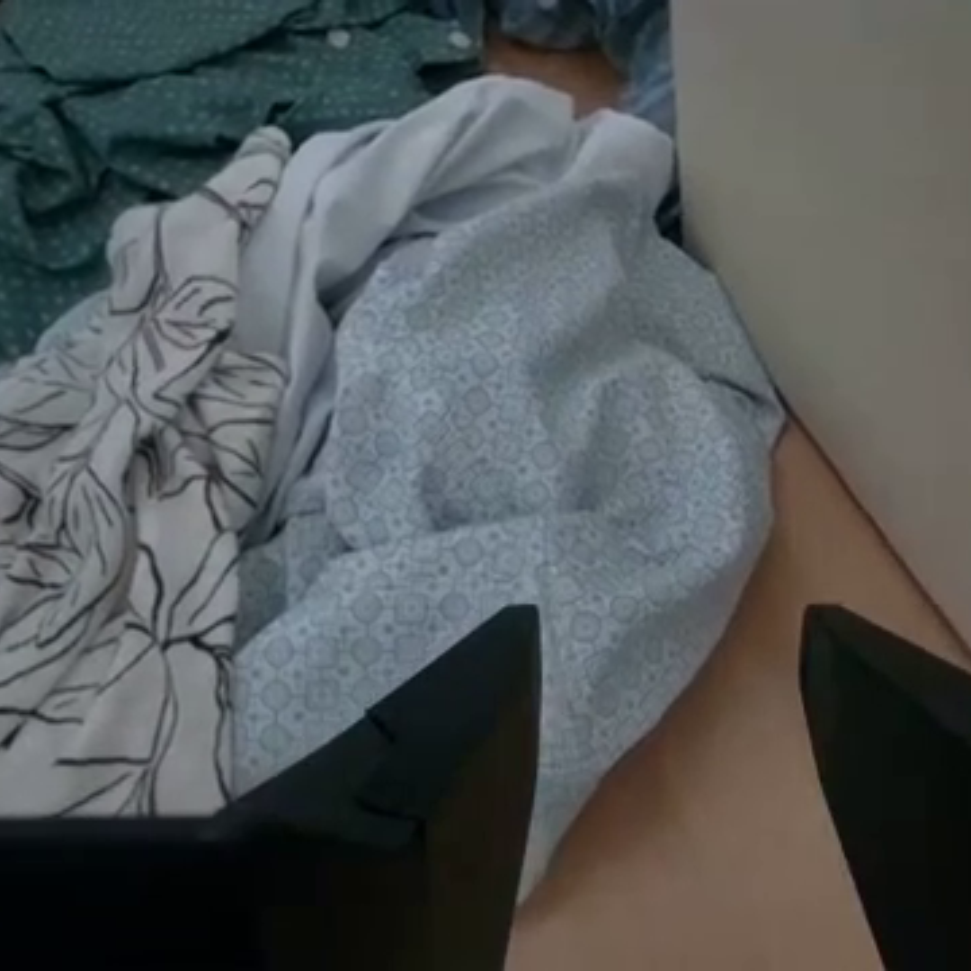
**Question:** how far left or right do the fingers have to go to be in line with the pale blue shirt @ (500, 462)
**Answer:** left 3.4 cm

**Question:** Along the approach direction, how far must the gripper still advance to reach the pale blue shirt @ (500, 462)?
**Answer:** 13.1 cm

